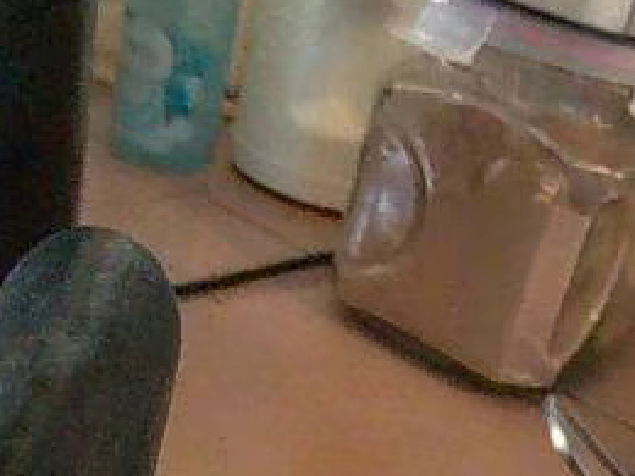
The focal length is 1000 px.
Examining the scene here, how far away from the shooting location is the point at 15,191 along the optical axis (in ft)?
0.749

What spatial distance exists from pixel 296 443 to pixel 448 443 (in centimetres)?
5.7

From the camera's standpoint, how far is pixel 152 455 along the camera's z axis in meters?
0.096

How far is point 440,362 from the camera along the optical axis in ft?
1.301

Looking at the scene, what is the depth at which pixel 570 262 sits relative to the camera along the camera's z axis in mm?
357

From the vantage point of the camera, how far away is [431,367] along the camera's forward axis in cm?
39.7

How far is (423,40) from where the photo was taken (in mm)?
366

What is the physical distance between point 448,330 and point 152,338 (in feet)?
0.975

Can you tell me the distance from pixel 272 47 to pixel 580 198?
0.761ft

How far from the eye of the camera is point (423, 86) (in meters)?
0.370

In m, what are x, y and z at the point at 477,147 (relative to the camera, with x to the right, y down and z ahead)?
(0.060, -0.033, 0.362)

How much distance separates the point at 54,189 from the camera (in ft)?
0.794

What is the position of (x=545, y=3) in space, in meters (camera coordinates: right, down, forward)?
(0.080, -0.081, 0.340)

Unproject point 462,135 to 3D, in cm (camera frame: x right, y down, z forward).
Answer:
(5.5, -3.8, 36.5)

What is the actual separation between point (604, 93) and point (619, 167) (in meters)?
0.027

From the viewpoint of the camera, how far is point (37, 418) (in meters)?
0.074
